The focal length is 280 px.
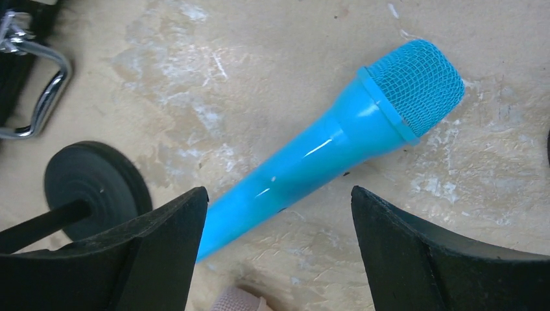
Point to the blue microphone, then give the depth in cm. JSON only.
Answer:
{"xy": [311, 155], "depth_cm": 15.6}

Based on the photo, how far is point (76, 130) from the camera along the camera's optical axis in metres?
0.249

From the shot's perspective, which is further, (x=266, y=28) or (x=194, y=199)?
(x=266, y=28)

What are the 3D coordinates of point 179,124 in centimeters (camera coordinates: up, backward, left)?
(2.7, -21.8, 7.8)

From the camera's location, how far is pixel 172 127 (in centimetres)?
22.0

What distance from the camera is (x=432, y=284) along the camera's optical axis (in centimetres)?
7.2

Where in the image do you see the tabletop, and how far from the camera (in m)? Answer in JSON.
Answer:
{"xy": [259, 58], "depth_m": 0.187}

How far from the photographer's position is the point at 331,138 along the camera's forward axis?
14.8cm

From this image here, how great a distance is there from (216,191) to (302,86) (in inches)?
4.19

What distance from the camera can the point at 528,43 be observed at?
0.479 feet

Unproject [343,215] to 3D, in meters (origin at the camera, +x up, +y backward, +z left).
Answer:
(-0.040, -0.200, -0.045)

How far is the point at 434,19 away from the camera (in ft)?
0.507

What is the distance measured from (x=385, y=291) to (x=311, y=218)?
10.6 centimetres

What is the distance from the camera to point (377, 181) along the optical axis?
0.187 metres

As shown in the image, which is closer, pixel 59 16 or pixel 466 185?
pixel 466 185

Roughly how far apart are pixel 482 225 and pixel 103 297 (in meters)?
0.203

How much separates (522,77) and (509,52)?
1.5 cm

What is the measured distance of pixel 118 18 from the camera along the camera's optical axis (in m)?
0.208

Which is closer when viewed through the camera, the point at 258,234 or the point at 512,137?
the point at 512,137
